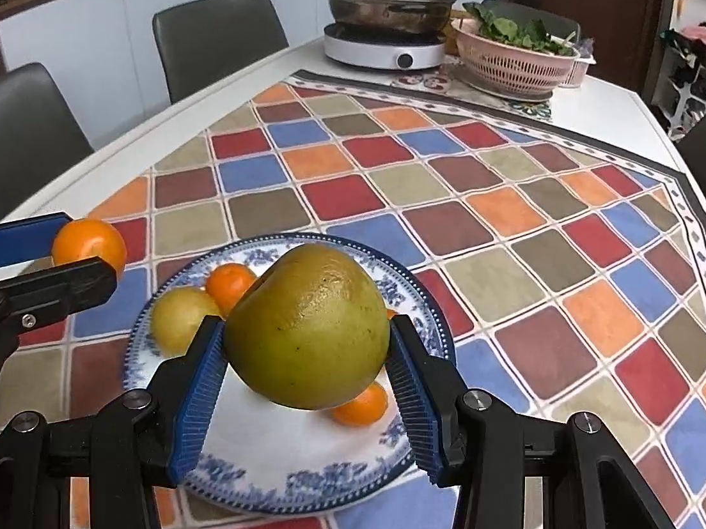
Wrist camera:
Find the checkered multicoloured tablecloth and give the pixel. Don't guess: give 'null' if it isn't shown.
(523, 239)
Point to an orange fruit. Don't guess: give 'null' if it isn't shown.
(90, 246)
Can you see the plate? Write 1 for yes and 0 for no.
1
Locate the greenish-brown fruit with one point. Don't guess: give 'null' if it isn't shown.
(310, 334)
